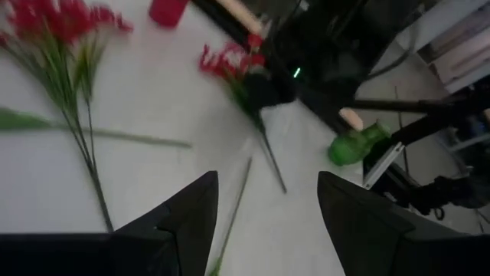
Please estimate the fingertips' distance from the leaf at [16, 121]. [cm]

31.3

